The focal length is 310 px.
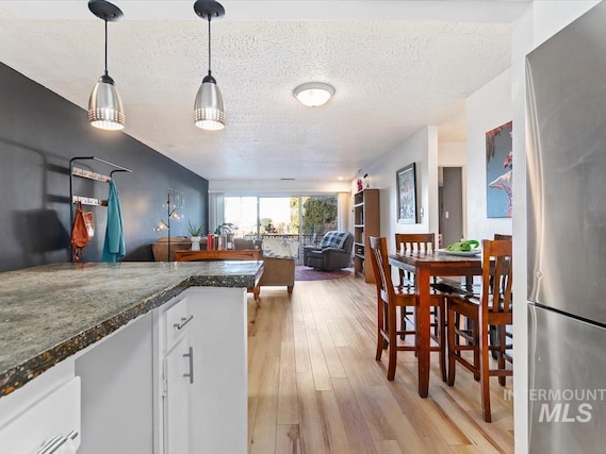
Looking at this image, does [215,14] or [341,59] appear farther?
[341,59]

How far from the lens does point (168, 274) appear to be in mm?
1335

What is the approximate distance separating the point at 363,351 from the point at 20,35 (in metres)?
3.31

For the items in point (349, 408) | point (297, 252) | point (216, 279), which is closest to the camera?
point (216, 279)

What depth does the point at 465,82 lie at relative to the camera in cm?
273

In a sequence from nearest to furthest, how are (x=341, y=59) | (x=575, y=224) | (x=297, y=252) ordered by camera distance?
(x=575, y=224), (x=341, y=59), (x=297, y=252)

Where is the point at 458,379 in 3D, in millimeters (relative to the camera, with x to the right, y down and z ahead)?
(1115, 1095, 2296)

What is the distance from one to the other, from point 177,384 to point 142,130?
3606 mm

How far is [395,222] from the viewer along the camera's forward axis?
5157mm

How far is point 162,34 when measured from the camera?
194cm

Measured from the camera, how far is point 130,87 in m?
2.66

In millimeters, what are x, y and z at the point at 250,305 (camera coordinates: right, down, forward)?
(-707, 1060, 4211)

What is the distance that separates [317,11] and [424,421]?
2201mm

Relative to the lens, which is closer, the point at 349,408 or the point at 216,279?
the point at 216,279

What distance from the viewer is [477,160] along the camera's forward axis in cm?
304

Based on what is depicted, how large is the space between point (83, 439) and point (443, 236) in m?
5.67

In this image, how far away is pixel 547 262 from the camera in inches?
42.8

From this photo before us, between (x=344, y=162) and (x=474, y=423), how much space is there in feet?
16.2

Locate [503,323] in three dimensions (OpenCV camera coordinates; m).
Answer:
(1.15, 0.56, 1.85)

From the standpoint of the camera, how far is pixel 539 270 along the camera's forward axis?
1.12 metres

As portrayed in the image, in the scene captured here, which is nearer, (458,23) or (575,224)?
(575,224)

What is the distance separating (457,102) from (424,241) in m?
1.43

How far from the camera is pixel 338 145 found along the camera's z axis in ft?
15.7
